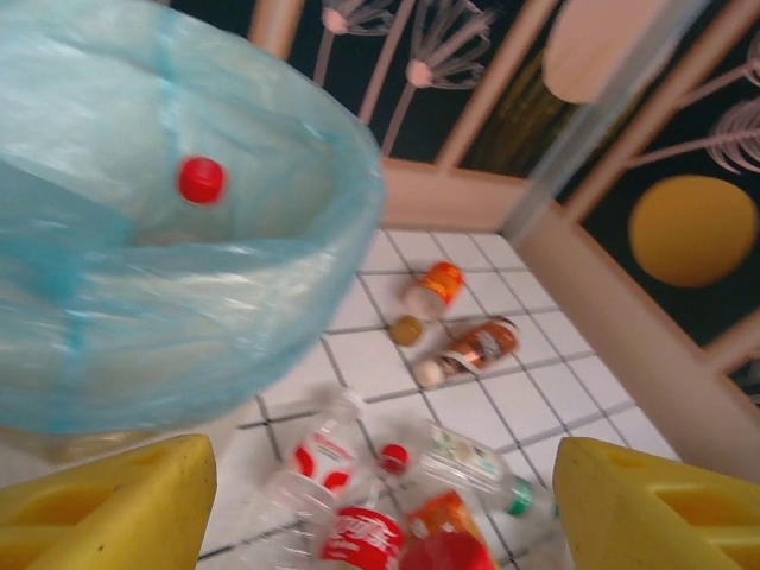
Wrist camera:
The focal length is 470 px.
Prompt: need width of the red cap @ [202, 181]
Give it in centimetres. No need to be exact.
Response: 3 cm.

Prompt: Find which of the white cap @ [425, 371] and the red cap @ [202, 181] lies farther from the camera.
Response: The white cap.

